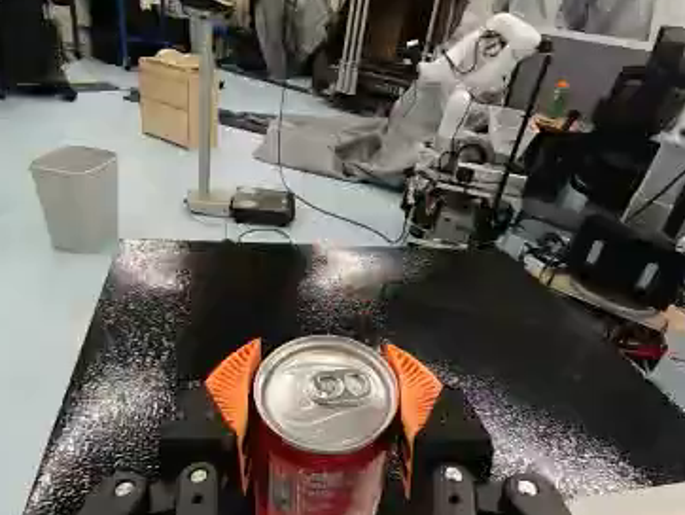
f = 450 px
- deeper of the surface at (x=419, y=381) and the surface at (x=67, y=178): The surface at (x=67, y=178).
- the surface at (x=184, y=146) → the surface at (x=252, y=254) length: 3.27 meters.
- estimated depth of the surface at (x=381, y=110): 5.69 meters.
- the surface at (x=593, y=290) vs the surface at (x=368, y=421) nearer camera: The surface at (x=368, y=421).
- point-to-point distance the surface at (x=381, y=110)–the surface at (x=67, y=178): 4.50 meters.
